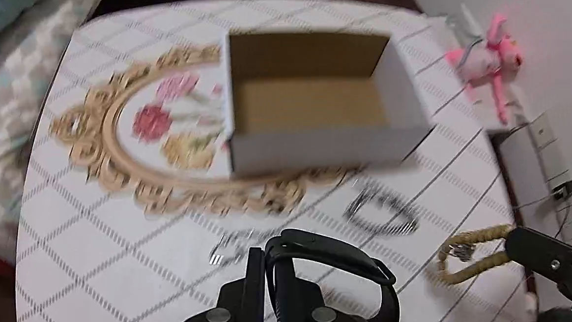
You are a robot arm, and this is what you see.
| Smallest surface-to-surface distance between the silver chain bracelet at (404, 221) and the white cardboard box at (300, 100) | 18 mm |
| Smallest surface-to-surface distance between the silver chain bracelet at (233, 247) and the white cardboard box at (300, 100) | 48 mm |
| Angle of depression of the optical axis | 63 deg |
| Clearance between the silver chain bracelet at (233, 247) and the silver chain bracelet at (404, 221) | 61 mm |
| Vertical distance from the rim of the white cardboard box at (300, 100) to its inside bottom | 63 mm |
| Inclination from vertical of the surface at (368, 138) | 0 deg |
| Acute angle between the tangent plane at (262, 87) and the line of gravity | 85 deg |
